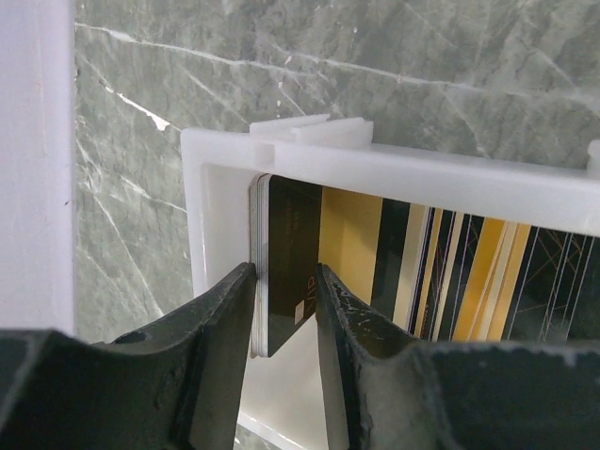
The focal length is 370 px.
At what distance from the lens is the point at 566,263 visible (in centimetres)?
13.4

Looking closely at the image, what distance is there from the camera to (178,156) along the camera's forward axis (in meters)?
0.238

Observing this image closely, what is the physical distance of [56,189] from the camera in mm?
326

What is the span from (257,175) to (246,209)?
14mm

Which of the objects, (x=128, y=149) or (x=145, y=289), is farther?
(x=145, y=289)

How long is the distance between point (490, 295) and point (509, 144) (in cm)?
6.1

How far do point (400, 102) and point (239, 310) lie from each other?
0.364 feet

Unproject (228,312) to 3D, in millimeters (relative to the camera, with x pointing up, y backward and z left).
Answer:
(-23, -96, 19)

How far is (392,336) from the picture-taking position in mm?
77

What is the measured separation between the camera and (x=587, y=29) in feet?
0.396

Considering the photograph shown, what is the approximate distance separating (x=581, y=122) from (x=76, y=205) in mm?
354

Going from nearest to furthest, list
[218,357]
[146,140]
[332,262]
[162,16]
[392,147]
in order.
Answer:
1. [218,357]
2. [392,147]
3. [332,262]
4. [162,16]
5. [146,140]

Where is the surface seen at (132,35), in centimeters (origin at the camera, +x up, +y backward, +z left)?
(11.8, -22.7, 10.4)

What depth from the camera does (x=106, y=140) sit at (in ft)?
0.891

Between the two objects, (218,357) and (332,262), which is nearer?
(218,357)

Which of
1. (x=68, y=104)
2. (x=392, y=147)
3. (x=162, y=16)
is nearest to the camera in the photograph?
(x=392, y=147)

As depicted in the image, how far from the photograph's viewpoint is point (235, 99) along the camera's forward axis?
0.201m

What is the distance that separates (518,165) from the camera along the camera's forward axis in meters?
0.141

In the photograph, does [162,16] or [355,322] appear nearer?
[355,322]

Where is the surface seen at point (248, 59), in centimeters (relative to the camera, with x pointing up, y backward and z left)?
(8.5, -19.0, 2.7)

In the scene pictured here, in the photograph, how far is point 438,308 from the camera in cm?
16.4

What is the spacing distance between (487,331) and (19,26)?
13.08 inches

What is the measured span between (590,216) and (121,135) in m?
0.270
